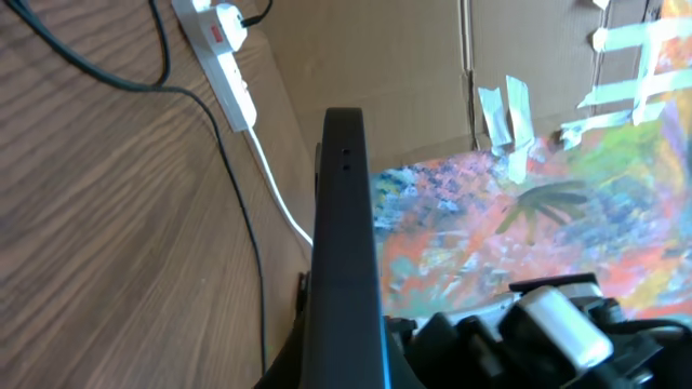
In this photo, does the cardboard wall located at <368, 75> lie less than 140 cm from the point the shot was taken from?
Yes
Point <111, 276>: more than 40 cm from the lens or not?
No
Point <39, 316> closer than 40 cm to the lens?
Yes
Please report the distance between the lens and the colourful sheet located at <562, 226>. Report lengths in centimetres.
112.0 cm
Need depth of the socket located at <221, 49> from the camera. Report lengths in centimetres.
40.0 cm
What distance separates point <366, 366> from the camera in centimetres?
6.1 cm
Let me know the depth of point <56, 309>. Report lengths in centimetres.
19.0 cm
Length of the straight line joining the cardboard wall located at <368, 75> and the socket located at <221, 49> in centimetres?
48.7 cm
